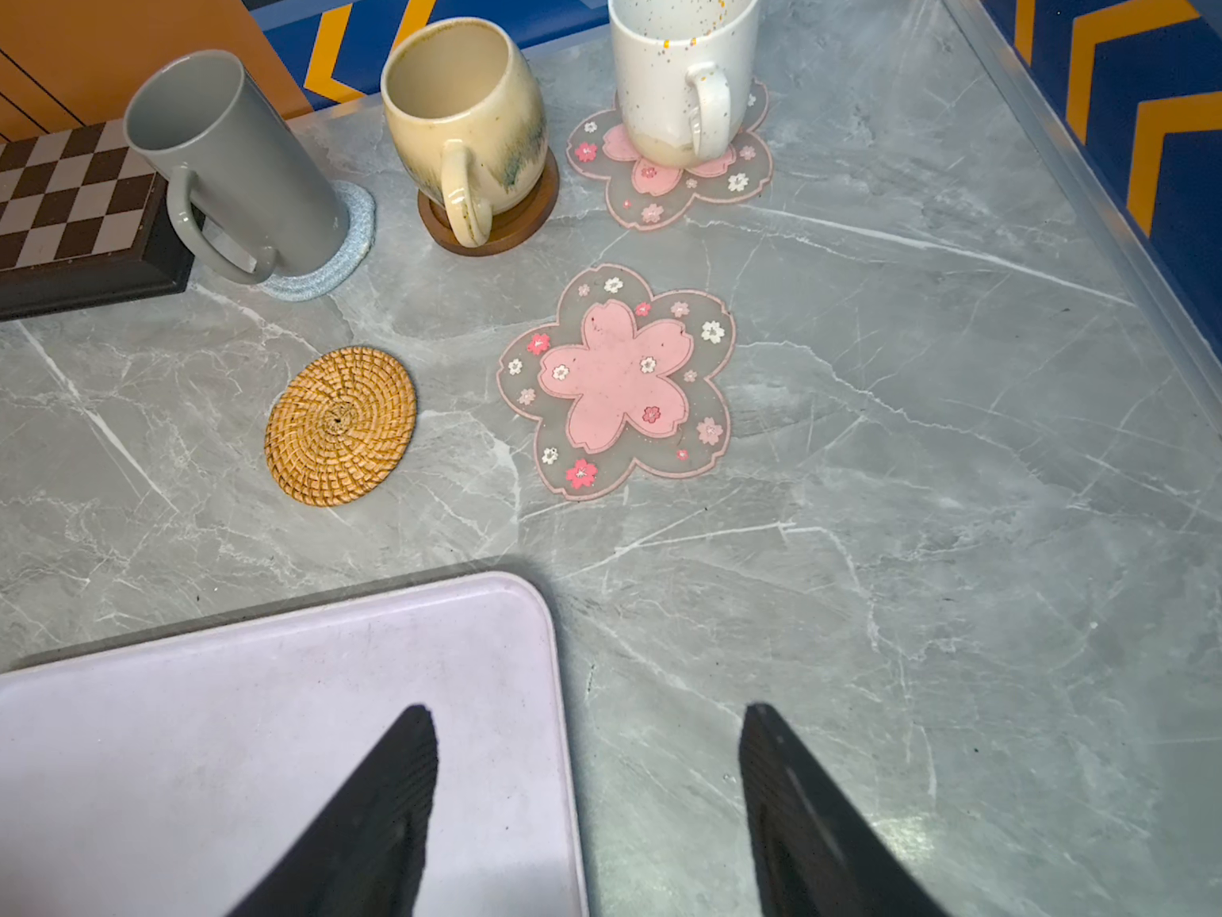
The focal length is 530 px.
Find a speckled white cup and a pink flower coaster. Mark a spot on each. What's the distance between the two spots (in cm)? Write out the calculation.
Speckled white cup: at (680, 9), depth ≈ 36.0 cm
Pink flower coaster: at (612, 373), depth ≈ 34.2 cm
Gap in the image plane ≈ 23.5 cm
Depth gap = 36.0 - 34.2 = 1.8 cm
Total distance = sqrt(gap in the image plane^2 + depth gap^2) = sqrt(23.5^2 + 1.8^2) = 23.6 cm
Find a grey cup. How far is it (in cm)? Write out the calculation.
Pixel: (273, 205)
Opposite edges: (171, 219), (289, 131)
Span in the image = sqrt((289 - 171)^2 + (219 - 131)^2) = 147 px
Actual span ≈ 9.0 cm
Depth = focal length * actual span / span in the image = 530 * 9.0 / 147 = 32.4 cm
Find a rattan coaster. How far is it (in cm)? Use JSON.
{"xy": [342, 416], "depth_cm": 36.1}
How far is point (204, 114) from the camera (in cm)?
35.4
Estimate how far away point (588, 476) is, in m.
0.32
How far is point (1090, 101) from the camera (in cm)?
38.2
